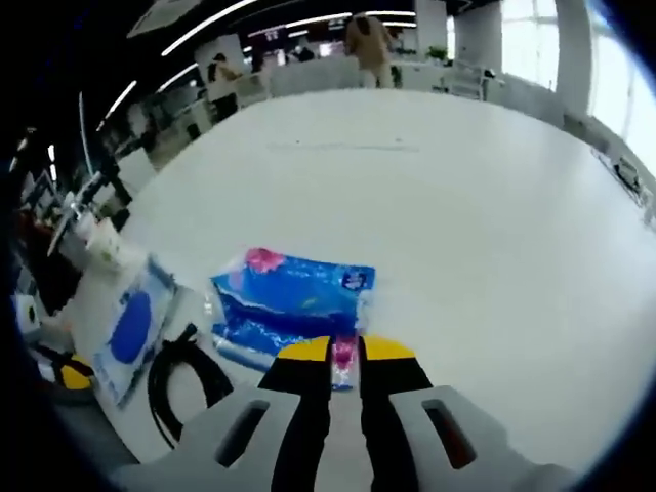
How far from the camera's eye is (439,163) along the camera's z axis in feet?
0.984

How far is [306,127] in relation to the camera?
1.522 ft

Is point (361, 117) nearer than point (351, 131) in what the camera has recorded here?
No

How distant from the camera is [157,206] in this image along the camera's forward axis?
34.4 cm

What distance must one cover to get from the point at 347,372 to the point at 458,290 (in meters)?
0.115

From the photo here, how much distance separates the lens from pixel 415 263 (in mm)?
191

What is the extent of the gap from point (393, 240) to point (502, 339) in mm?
143

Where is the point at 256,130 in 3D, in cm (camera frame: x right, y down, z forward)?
(-22.7, -30.5, 52.0)

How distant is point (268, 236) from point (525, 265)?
288 millimetres

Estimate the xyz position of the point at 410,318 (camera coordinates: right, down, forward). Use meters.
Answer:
(0.057, 0.062, 0.159)

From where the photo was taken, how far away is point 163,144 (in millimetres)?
3020

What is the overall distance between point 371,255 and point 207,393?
0.194 metres

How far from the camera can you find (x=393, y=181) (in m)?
0.276

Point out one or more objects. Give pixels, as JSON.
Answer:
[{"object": "cable", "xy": [180, 374]}, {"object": "blue packet", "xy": [293, 303]}, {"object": "white package", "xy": [132, 328]}]

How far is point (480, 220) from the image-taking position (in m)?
0.214

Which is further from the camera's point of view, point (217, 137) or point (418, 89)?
point (418, 89)

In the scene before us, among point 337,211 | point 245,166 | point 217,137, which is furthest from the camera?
point 217,137

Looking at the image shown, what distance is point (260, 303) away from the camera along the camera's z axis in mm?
154
